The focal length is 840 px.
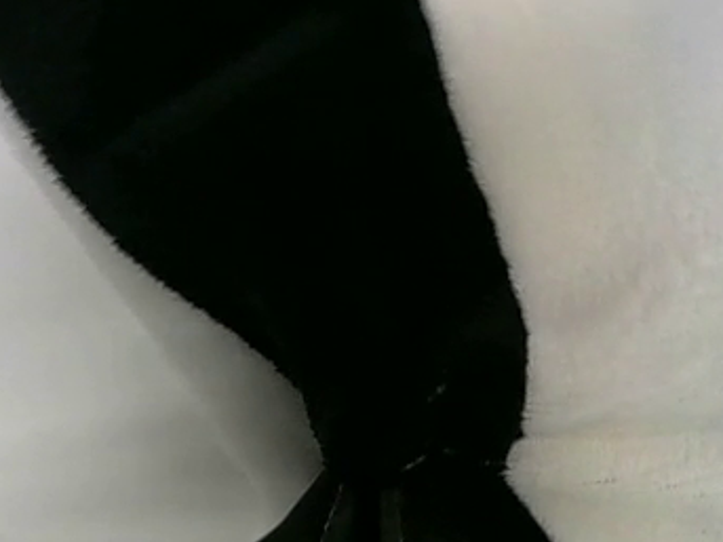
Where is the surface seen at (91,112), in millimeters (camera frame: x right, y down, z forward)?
(-41, -24, 134)

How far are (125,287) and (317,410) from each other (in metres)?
0.04

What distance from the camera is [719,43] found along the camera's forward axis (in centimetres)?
11.9

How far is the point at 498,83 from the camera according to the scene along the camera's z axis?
0.408 ft

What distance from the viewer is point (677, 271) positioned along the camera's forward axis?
0.12 meters

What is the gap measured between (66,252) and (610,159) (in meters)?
0.09

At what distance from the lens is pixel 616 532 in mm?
129

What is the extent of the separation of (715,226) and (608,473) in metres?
0.04

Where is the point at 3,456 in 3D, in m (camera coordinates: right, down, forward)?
(-0.062, 0.032, 0.143)

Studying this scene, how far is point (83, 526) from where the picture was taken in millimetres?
141

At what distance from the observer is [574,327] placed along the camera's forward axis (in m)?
0.13

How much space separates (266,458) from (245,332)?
2.3 cm

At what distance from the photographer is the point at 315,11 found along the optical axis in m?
0.13

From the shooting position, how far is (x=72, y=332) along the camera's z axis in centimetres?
14.4

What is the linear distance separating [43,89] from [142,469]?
0.06 metres

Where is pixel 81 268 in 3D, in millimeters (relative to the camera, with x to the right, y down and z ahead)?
(-47, 0, 142)

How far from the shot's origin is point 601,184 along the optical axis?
123 mm

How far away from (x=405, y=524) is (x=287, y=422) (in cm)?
4.4
